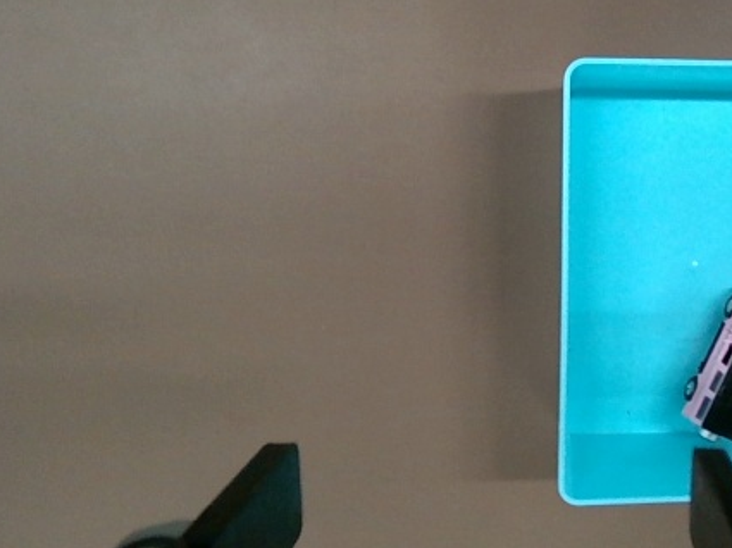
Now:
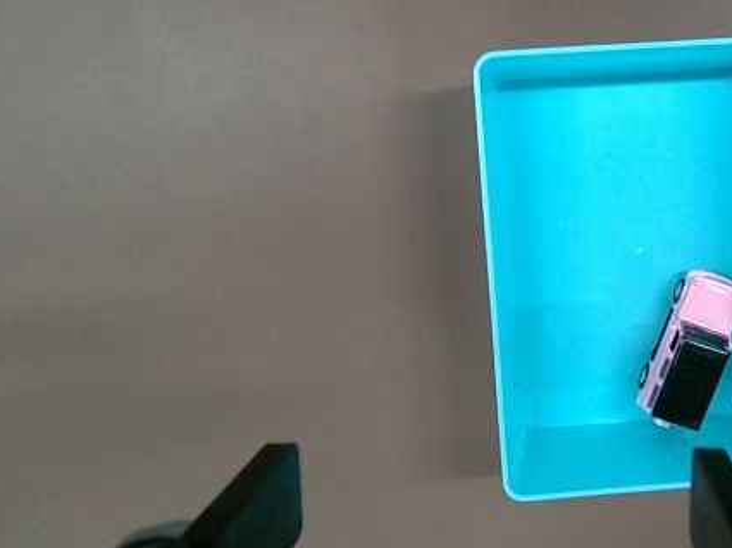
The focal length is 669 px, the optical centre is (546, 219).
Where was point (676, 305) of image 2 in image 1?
[728, 320]
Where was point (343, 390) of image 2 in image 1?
[392, 385]
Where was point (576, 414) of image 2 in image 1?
[621, 422]
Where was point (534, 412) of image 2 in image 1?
[580, 418]
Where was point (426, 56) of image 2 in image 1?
[501, 57]
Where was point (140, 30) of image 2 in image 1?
[217, 10]
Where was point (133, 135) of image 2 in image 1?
[200, 114]
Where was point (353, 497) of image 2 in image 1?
[393, 493]
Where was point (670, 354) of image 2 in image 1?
[723, 367]
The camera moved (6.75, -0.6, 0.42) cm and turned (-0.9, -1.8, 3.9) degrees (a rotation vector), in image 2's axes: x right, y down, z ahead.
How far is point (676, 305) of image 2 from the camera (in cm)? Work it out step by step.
Match in image 1: (728, 320)
Lens distortion: small
With the camera's turn undone = (728, 320) rotated by (0.9, 1.8, -3.9) degrees = (757, 297)
Disparity in x = 757 - 676 = 81 px
Pixels from centre = 757 - 546 = 211 px
Depth = (focal length * move right - pixels from centre * move ahead) / disparity = (669 * 6.75 - 211 * 0.42) / 81 = (4515.75 - 88.62) / 81 = 4427.13 / 81 = 54.7 cm
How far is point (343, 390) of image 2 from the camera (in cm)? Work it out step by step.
Match in image 1: (392, 385)
Lens distortion: small
With the camera's turn undone = (392, 385) rotated by (0.9, 1.8, -3.9) degrees = (426, 382)
Disparity in x = 426 - 343 = 83 px
Pixels from centre = 426 - 546 = -120 px
Depth = (focal length * move right - pixels from centre * move ahead) / disparity = (669 * 6.75 - (-120) * 0.42) / 83 = (4515.75 - (-50.4)) / 83 = 4566.15 / 83 = 55.0 cm
